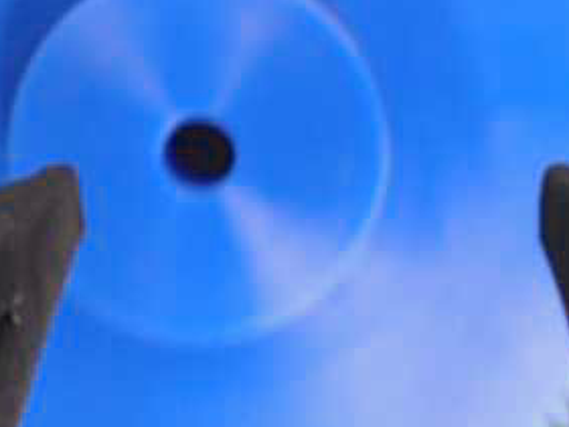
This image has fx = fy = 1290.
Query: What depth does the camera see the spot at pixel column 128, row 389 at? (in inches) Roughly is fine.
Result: ~9 inches
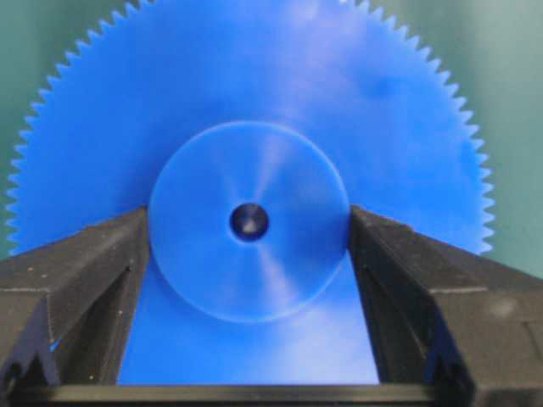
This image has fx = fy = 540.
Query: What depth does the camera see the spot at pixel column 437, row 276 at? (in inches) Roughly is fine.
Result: ~4 inches
